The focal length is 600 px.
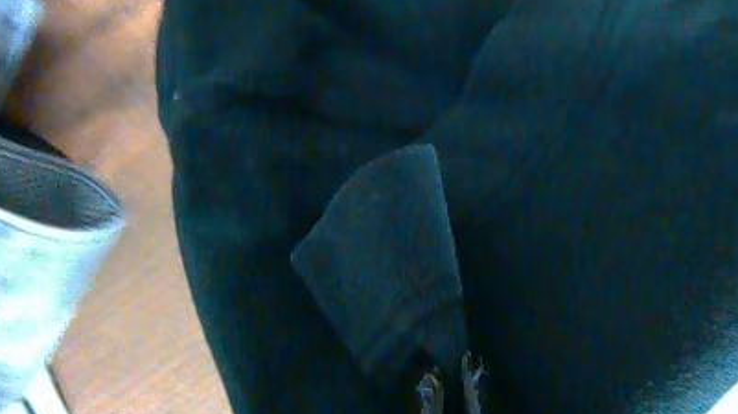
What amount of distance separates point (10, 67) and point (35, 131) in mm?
32

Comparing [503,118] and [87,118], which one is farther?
[87,118]

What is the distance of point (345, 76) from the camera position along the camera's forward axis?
174mm

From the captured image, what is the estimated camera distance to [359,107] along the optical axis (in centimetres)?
17.5

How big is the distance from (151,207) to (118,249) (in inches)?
0.88

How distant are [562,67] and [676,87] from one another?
3.7 cm

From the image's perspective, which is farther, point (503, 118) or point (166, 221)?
point (166, 221)

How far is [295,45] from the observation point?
6.69 inches

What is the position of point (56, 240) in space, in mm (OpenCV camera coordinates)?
(-69, 7, 145)

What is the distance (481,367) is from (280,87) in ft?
0.367

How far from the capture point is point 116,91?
0.196 metres

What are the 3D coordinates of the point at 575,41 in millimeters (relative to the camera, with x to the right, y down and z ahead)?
(61, -49, 168)

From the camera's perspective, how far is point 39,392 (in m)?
0.253

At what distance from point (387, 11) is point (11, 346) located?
134mm

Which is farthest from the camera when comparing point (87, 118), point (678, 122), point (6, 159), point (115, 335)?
point (115, 335)

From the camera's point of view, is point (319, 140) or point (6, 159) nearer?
point (6, 159)

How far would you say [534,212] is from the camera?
6.98 inches

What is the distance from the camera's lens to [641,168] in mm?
174

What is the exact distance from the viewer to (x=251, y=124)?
6.62 inches

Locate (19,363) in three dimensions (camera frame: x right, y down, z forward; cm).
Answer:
(-9.3, 4.2, 17.9)

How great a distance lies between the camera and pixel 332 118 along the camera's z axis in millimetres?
175

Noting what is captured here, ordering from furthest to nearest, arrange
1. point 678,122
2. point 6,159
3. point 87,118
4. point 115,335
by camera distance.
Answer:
point 115,335, point 87,118, point 678,122, point 6,159
